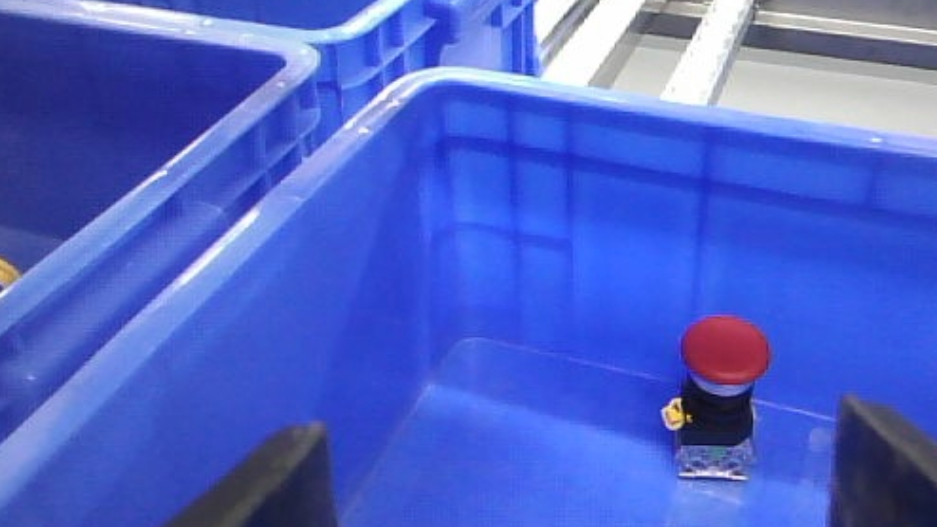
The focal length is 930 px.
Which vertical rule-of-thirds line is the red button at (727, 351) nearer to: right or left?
Right

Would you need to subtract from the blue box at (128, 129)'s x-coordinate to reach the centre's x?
No

